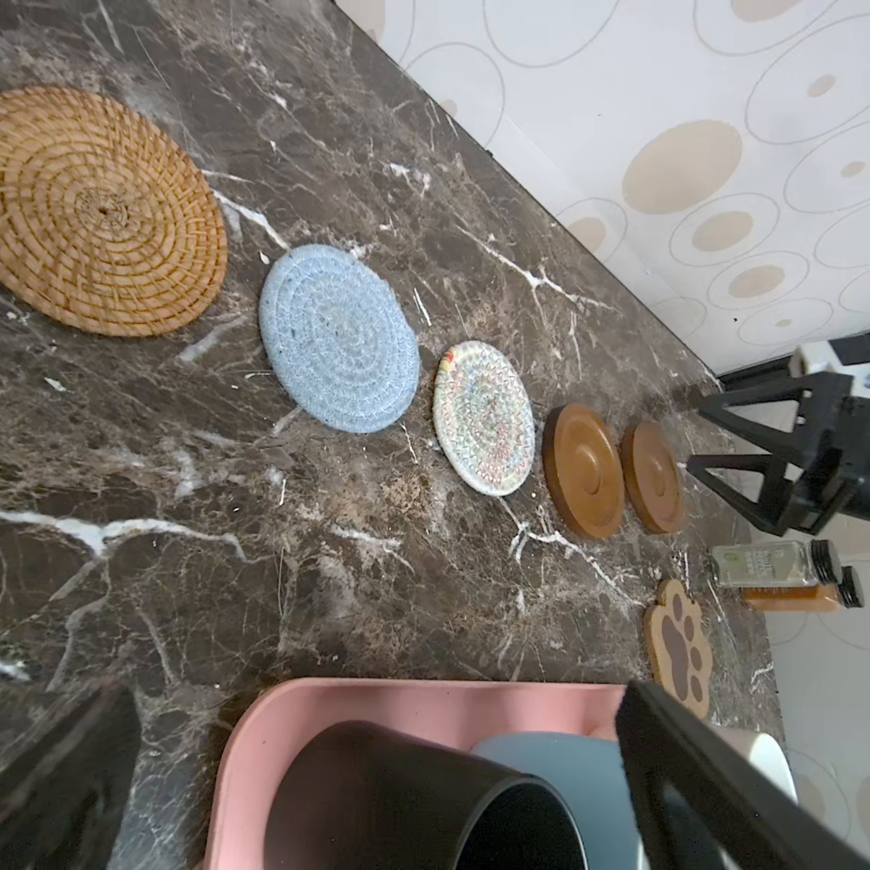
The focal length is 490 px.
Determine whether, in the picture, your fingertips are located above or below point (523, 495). In the picture, the fingertips are below point (523, 495).
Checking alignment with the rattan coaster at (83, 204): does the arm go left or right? The answer is left.
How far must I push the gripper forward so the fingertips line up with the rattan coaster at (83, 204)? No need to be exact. Still 16 centimetres.
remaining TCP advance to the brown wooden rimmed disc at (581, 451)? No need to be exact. 31 centimetres from the fingertips.
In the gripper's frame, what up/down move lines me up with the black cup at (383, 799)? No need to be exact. The gripper's vertical error to the black cup at (383, 799), expressed in its own frame, is 9 centimetres down.
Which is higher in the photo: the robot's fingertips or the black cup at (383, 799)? The robot's fingertips are higher in the photo.
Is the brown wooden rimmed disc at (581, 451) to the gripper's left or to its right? Right, as far as I can tell.
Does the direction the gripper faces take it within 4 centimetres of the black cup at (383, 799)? no
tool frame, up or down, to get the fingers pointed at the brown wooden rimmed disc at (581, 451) Move the gripper down.
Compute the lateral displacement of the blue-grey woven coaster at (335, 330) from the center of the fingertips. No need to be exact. Looks like 2 centimetres to the left.
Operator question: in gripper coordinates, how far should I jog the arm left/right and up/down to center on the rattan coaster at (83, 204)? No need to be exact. Shift 12 centimetres to the left and 8 centimetres up.
